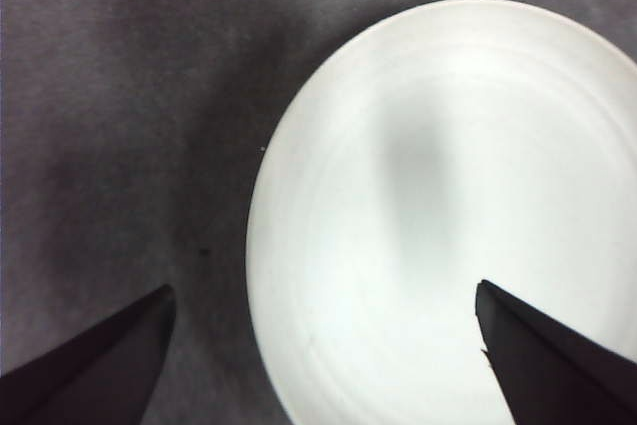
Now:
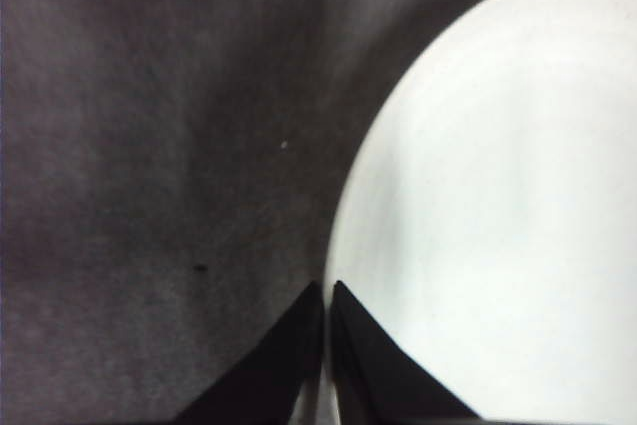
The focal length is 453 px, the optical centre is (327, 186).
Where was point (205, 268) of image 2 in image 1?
[209, 251]
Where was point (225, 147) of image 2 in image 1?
[216, 154]
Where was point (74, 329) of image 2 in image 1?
[107, 308]
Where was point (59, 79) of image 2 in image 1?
[84, 114]
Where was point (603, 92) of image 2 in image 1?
[515, 83]
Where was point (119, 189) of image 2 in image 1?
[136, 194]
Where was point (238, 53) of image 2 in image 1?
[220, 81]
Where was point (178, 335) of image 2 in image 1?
[191, 307]
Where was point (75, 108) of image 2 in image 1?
[98, 134]
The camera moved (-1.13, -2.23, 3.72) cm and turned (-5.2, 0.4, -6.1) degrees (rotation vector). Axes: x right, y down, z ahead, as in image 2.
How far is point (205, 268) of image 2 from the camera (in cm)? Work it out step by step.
In image 1: (209, 251)
Lens distortion: small
Corrected for the turn = (209, 251) rotated by (5.2, -0.4, 6.1) degrees = (202, 197)
Disparity in y = 197 - 268 = -71 px
Pixels from centre = 197 - 186 = 11 px
Depth = (focal length * move down - pixels from centre * move ahead) / disparity = (453 * (-2.23) - 11 * 3.72) / (-71) = (-1010.19 - 40.92) / (-71) = -1051.11 / (-71) = 14.8 cm
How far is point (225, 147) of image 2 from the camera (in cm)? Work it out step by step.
In image 1: (216, 154)
Lens distortion: small
Corrected for the turn = (216, 154) rotated by (5.2, -0.4, 6.1) degrees = (218, 100)
Disparity in y = 100 - 147 = -47 px
Pixels from centre = 100 - 186 = -86 px
Depth = (focal length * move down - pixels from centre * move ahead) / disparity = (453 * (-2.23) - (-86) * 3.72) / (-47) = (-1010.19 - (-319.92)) / (-47) = -690.27 / (-47) = 14.7 cm
